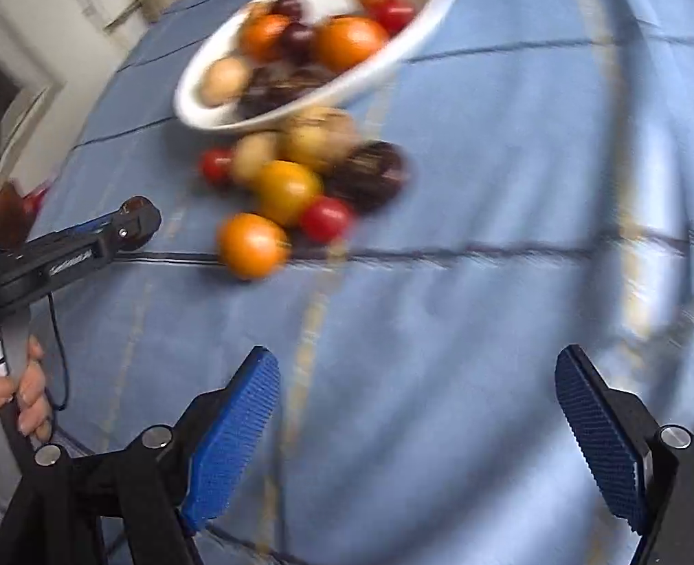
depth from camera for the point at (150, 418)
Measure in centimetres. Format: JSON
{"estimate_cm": 24.5}
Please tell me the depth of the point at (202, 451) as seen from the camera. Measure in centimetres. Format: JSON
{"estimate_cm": 7.9}
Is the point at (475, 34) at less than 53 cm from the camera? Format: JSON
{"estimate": true}
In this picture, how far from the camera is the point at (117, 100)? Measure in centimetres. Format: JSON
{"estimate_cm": 51.1}
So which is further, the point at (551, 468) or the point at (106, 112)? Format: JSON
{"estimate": "point at (106, 112)"}
